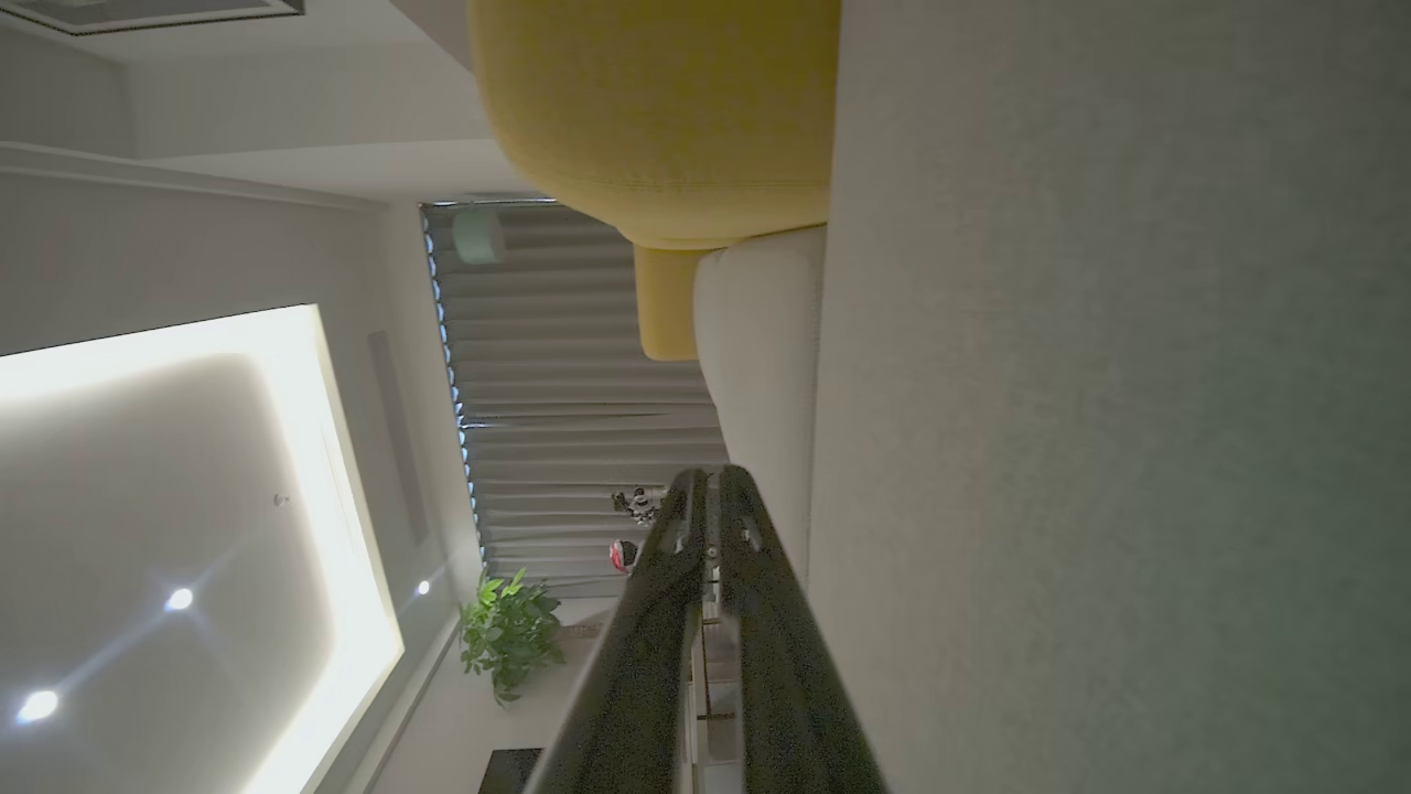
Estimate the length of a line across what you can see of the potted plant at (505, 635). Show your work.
Real span ≈ 72.2 cm
Edge pixels: (466, 672), (548, 596)
Span in pixels = √((548 − 466)² + (672 − 596)²) = 112 px
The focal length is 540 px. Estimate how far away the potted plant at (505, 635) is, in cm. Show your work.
Depth = focal length × real span / span in pixels = 540 × 72.2 / 112 = 348.1 cm
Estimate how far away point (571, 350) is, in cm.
380.3
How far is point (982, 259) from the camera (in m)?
0.190
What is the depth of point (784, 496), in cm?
73.0
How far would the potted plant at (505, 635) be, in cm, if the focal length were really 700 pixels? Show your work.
Depth = focal length × real span / span in pixels = 700 × 72.2 / 112 = 451.2 cm
